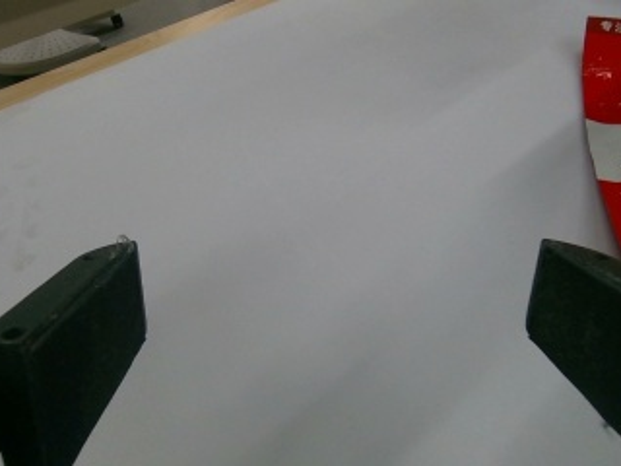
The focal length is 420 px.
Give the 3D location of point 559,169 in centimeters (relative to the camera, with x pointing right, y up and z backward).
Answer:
(13.5, 3.4, -23.5)

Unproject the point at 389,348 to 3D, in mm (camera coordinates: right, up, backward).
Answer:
(32, -47, -174)

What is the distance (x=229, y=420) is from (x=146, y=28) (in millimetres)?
2079

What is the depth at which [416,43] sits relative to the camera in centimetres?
33.9

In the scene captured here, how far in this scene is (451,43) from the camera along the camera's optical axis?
33.6cm

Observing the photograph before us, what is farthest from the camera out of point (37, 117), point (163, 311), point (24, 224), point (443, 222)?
point (37, 117)

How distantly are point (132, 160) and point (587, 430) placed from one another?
269mm

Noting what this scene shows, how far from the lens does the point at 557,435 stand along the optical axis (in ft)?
0.489

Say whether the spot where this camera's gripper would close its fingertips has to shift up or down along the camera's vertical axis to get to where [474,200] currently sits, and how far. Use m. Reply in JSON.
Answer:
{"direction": "up", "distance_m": 0.024}

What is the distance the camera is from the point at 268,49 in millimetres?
353

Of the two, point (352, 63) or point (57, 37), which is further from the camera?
point (57, 37)

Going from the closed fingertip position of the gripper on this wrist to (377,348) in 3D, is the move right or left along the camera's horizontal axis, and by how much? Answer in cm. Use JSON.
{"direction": "right", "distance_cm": 2.3}

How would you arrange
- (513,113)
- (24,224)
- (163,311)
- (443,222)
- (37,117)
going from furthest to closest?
1. (37,117)
2. (513,113)
3. (24,224)
4. (443,222)
5. (163,311)

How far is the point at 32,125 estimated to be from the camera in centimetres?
30.5

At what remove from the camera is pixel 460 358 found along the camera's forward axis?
0.556 feet

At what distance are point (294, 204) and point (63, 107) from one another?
22.0cm

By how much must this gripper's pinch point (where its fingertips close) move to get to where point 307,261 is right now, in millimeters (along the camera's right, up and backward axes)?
(-6, -6, -93)

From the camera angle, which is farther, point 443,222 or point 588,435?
point 443,222

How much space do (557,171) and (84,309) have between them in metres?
0.242

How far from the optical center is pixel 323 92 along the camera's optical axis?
0.304 m

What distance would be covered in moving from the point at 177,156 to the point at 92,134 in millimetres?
76

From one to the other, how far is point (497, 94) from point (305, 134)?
132mm

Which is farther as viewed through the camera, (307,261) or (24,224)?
(24,224)

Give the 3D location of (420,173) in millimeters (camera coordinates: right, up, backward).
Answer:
(61, 33, -241)

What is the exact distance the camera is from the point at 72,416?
2.63 inches

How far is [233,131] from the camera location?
282 millimetres

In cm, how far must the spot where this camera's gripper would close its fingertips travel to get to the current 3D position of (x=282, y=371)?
7.7
